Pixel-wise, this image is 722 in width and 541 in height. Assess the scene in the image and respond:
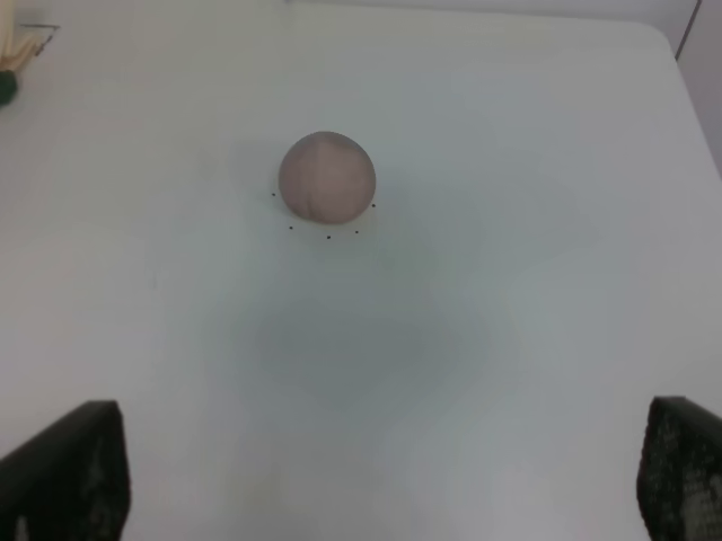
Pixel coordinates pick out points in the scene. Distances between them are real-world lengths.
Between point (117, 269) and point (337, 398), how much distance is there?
0.600 ft

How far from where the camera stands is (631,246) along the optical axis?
0.479 m

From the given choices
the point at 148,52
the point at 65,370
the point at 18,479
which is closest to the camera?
the point at 18,479

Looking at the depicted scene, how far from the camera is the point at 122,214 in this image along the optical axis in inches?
19.81

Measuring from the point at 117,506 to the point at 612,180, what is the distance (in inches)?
18.89

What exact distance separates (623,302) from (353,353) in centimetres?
18.0

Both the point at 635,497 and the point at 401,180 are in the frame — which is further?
the point at 401,180

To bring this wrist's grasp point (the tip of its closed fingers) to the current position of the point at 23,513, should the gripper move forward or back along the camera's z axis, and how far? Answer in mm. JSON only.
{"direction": "back", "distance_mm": 33}

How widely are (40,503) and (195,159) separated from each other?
47.5 centimetres

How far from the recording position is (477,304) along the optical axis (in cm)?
44.8

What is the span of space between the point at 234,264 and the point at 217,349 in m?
0.071

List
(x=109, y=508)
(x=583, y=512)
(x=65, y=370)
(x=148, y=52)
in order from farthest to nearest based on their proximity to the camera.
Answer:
(x=148, y=52)
(x=65, y=370)
(x=583, y=512)
(x=109, y=508)

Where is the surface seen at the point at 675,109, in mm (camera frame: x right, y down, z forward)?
(264, -138, 573)

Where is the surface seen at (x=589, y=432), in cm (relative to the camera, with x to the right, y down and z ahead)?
(13.2, 9.0, 39.0)

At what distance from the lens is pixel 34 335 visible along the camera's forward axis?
43.5 centimetres

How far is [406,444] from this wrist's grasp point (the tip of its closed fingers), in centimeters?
27.5

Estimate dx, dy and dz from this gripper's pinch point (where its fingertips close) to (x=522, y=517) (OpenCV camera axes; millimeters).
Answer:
(82, 97, 240)

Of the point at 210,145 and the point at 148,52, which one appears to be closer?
the point at 210,145

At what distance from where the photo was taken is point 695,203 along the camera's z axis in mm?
504

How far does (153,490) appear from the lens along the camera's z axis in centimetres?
37.0

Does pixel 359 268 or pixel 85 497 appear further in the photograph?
pixel 359 268

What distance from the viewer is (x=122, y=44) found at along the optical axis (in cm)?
64.6

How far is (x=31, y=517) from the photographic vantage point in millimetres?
89

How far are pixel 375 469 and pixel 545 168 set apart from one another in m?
0.280

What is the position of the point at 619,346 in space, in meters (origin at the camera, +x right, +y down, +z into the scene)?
(0.163, 0.045, 0.426)

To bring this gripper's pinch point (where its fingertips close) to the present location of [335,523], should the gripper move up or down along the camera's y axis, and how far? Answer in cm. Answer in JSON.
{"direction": "down", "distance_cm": 10.0}

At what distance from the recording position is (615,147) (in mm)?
544
